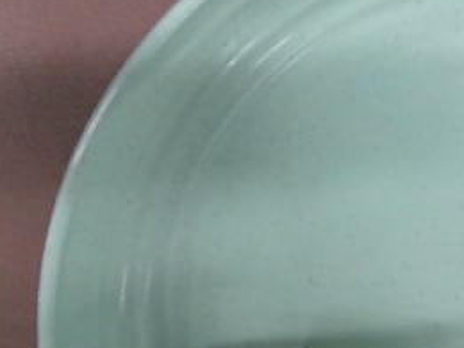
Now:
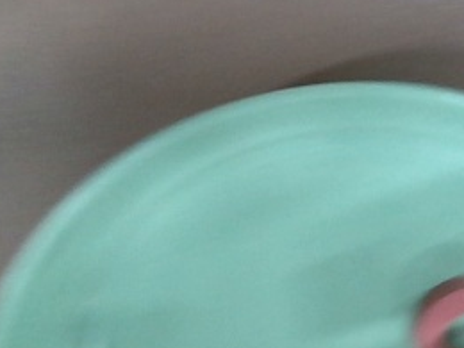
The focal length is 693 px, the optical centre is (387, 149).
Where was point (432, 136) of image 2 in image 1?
out of view
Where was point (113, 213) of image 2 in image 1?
out of view
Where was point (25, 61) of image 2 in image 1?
out of view
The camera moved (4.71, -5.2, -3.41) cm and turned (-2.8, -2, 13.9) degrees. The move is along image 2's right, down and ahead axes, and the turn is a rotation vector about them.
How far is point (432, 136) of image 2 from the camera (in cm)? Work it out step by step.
Match in image 1: out of view, so can't triangulate
Estimated depth ~ 17.2 cm
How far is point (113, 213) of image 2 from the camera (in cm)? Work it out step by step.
Match in image 1: out of view, so can't triangulate
Estimated depth ~ 16.9 cm
